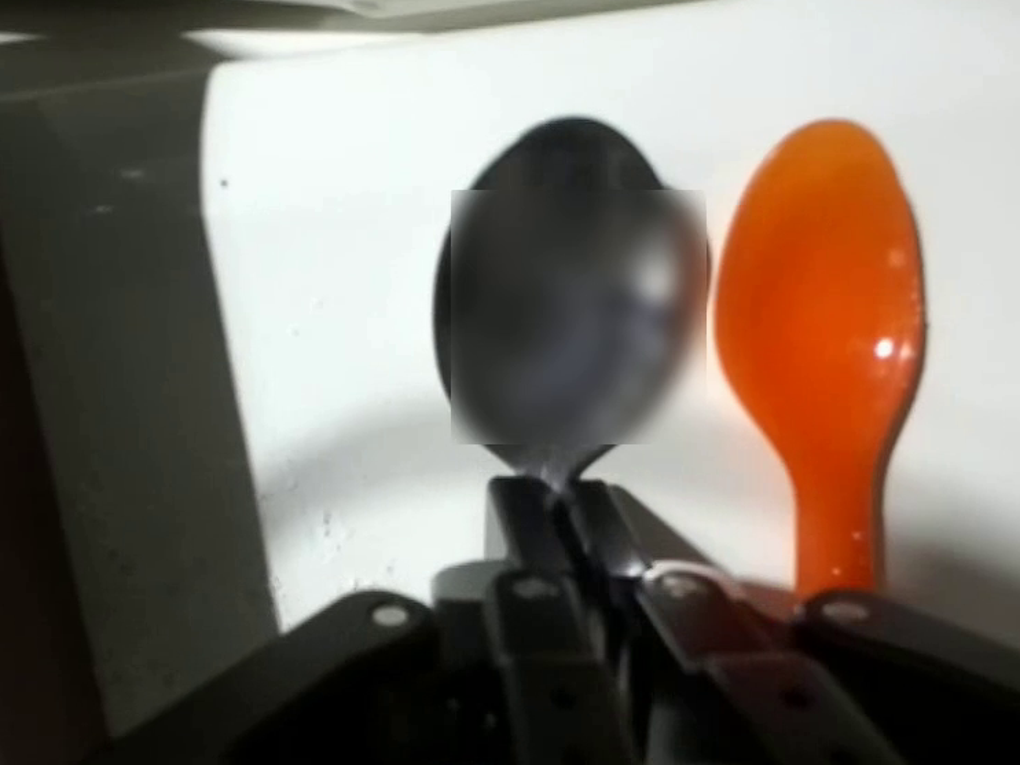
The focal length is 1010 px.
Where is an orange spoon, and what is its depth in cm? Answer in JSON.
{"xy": [822, 263], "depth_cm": 16.5}
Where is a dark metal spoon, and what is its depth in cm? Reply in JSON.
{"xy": [571, 284], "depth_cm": 14.9}
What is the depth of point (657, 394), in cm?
16.0
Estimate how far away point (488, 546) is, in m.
0.17
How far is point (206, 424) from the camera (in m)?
0.17
